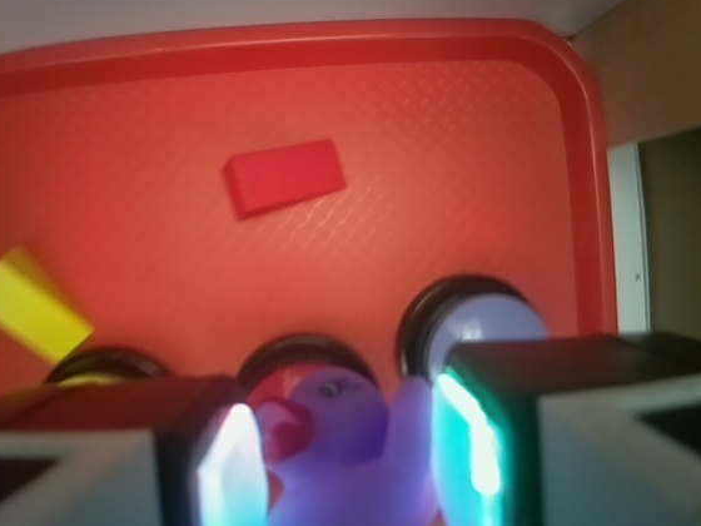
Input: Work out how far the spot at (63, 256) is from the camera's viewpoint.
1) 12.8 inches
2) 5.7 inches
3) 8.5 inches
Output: 3) 8.5 inches
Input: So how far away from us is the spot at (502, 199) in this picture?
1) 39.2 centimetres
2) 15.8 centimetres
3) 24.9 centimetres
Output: 3) 24.9 centimetres
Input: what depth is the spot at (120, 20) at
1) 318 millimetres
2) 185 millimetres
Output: 2) 185 millimetres
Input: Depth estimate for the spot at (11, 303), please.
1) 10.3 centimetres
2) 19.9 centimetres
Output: 2) 19.9 centimetres
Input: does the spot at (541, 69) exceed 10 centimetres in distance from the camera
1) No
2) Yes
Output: 2) Yes
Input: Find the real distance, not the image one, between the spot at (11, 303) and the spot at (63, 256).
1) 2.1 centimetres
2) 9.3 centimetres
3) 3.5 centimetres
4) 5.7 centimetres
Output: 3) 3.5 centimetres
